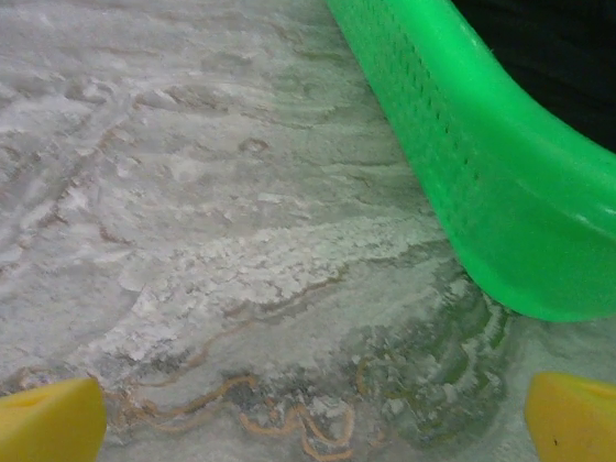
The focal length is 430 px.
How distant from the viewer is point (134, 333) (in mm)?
158

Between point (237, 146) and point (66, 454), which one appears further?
point (237, 146)

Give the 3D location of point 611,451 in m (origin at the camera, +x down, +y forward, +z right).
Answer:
(0.036, 0.069, 0.049)

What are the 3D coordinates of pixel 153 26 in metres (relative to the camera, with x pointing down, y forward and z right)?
(-0.136, 0.285, -0.103)

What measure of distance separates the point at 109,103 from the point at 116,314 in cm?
13.1

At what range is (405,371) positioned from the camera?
0.502ft

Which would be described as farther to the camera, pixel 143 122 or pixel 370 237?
pixel 143 122

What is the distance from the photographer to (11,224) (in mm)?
185

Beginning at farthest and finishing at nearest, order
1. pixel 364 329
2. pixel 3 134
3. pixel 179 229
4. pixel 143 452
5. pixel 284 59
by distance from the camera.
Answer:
pixel 284 59
pixel 3 134
pixel 179 229
pixel 364 329
pixel 143 452

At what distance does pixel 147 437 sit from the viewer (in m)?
0.137

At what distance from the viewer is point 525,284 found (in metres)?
0.125

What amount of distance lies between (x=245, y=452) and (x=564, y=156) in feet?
0.401

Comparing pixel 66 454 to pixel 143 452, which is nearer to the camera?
pixel 66 454

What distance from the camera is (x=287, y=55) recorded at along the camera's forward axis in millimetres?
270

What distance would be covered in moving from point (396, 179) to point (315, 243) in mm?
56

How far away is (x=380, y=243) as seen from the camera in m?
0.186

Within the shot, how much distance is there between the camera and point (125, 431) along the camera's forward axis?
0.452ft

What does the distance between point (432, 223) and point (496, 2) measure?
142 mm

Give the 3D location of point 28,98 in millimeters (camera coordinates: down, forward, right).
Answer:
(-74, 237, -155)

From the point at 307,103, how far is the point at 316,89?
1.5 centimetres

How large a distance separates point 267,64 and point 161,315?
0.171 metres

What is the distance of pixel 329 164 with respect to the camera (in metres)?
0.214

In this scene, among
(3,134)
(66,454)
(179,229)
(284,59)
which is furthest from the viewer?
(284,59)
